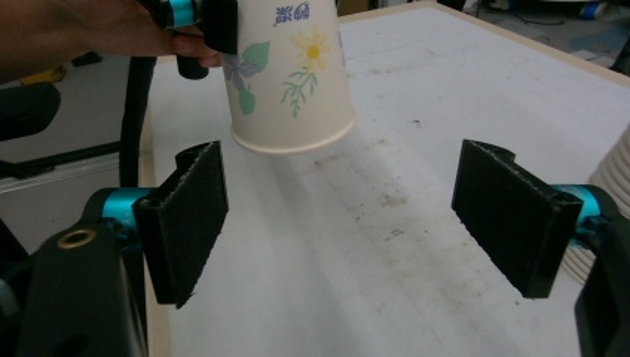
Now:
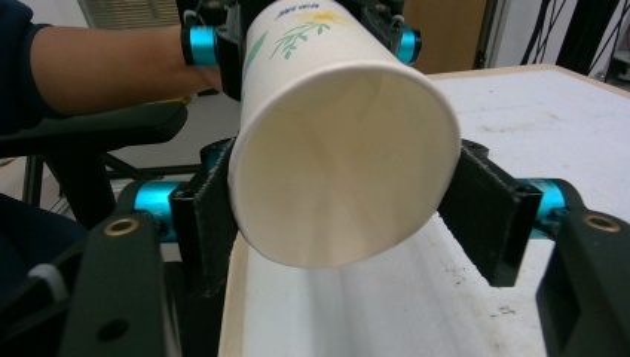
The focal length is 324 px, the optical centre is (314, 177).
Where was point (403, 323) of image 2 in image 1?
[317, 262]
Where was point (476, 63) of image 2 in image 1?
[370, 5]
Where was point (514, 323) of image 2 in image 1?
[405, 240]
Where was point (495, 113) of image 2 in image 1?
[383, 55]
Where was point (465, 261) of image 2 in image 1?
[365, 197]
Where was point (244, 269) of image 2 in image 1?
hidden
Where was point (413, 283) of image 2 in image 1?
[323, 226]
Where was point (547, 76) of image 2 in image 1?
[426, 13]
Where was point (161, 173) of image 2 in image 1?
[49, 164]
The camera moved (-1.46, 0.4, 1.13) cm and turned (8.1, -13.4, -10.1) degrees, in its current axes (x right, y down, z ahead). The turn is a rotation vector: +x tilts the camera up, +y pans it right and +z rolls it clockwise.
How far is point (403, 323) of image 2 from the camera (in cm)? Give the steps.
Same point in image 1: (317, 262)
Lens distortion: small
Without the rotation = (317, 262) rotated by (-8.1, 13.4, 10.1) degrees = (376, 322)
Disparity in x = 376 - 403 = -27 px
Pixels from centre = 376 - 314 = 62 px
Depth = (focal length * move right - pixels from centre * move ahead) / disparity = (324 * (-1.46) - 62 * 1.13) / (-27) = (-473.04 - 70.06) / (-27) = -543.1 / (-27) = 20.1 cm
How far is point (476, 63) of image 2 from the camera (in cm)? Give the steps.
Same point in image 1: (370, 5)
Lens distortion: small
Without the rotation = (370, 5) rotated by (-8.1, 13.4, 10.1) degrees = (473, 68)
Disparity in y = 68 - 63 = 5 px, too small to triangulate
Estimated depth ≈ 190.2 cm
